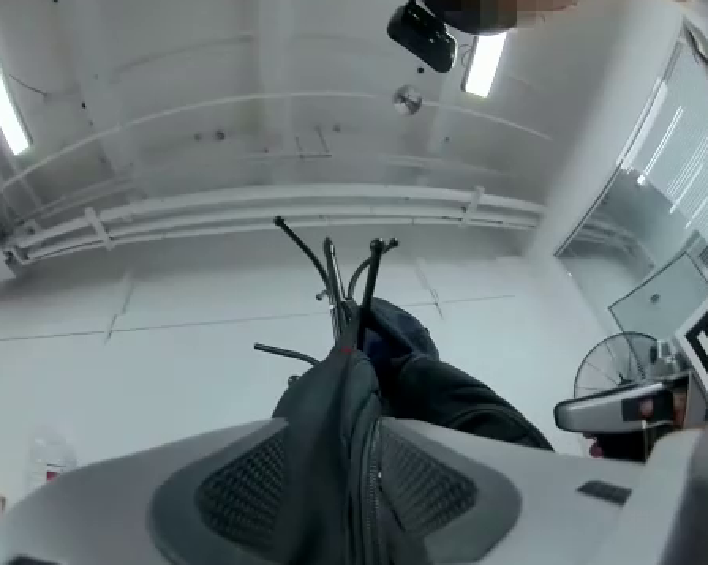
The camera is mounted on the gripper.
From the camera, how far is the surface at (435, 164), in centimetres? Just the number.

203.2

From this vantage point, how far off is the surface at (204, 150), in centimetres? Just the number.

187.5

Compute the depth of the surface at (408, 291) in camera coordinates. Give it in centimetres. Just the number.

177.0

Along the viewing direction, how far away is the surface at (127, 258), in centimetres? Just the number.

163.5

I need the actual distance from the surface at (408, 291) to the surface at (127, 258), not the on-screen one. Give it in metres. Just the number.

2.486

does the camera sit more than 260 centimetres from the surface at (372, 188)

No

